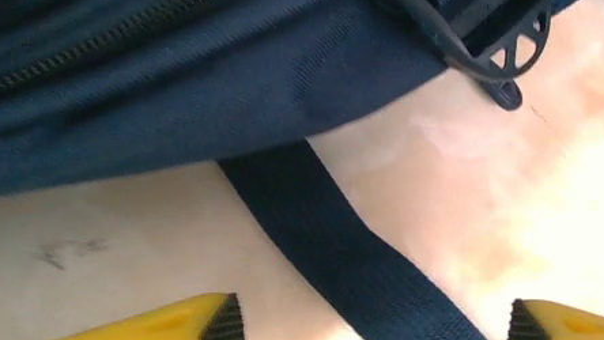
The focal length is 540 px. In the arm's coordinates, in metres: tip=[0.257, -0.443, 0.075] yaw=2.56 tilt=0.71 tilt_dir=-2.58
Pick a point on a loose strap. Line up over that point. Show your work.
Loose strap: pixel (340, 246)
Where the gripper would land: (306, 287)
Offset right in the picture ≈ 0.009 m
Offset up in the picture ≈ 0.012 m
Picture right, in the arm's axes = (cos(yaw), sin(yaw)) = (cos(2.56), sin(2.56)) = (-0.836, 0.549)
Picture up, in the arm's axes = (-sin(yaw), cos(yaw)) = (-0.549, -0.836)
Move = offset right · picture right + offset up · picture up = 0.009 · (-0.836, 0.549) + 0.012 · (-0.549, -0.836) = (-0.014, -0.005) m
Goal = tip + move = (0.257, -0.443) + (-0.014, -0.005) = (0.243, -0.448) m
Distance to move = √((-0.014)² + (-0.005)²) = 0.015 m
Lined up to begin with (within 0.02 m)? 0.015 < 0.02, so yes
